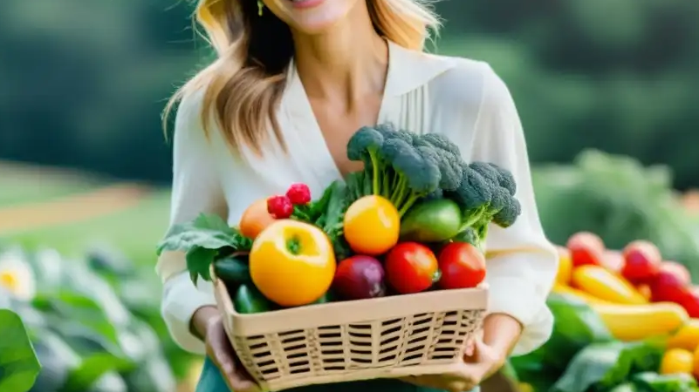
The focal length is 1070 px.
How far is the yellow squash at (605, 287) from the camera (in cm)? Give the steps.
Endpoints: (574, 268), (644, 304)
True size ≈ 21.4 cm
Size in pixels = √((644 - 574)² + (304 - 268)²) = 79 px
Distance = focal length · true size / size in pixels = 1070 · 21.4 / 79 = 289.8 cm
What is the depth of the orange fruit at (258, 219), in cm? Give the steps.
Endpoints: (238, 227), (267, 199)
True size ≈ 6.2 cm
Size in pixels = √((267 - 238)² + (227 - 199)²) = 40 px
Distance = focal length · true size / size in pixels = 1070 · 6.2 / 40 = 165.8 cm
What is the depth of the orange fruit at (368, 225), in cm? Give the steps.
Endpoints: (372, 194), (372, 256)
True size ≈ 8.9 cm
Size in pixels = 256 - 194 = 62 px
Distance = focal length · true size / size in pixels = 1070 · 8.9 / 62 = 153.6 cm
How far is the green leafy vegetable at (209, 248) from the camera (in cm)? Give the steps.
Endpoints: (156, 252), (252, 241)
True size ≈ 14.8 cm
Size in pixels = √((252 - 156)² + (252 - 241)²) = 97 px
Distance = focal length · true size / size in pixels = 1070 · 14.8 / 97 = 163.3 cm
